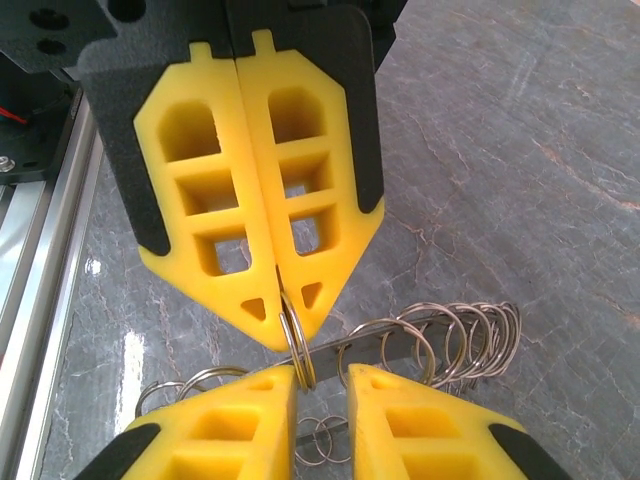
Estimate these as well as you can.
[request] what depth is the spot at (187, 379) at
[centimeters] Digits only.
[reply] 22.3
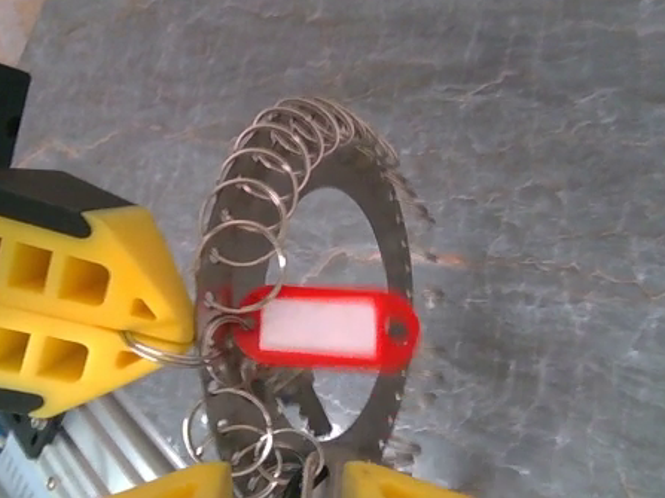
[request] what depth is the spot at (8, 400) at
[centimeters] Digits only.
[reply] 12.6
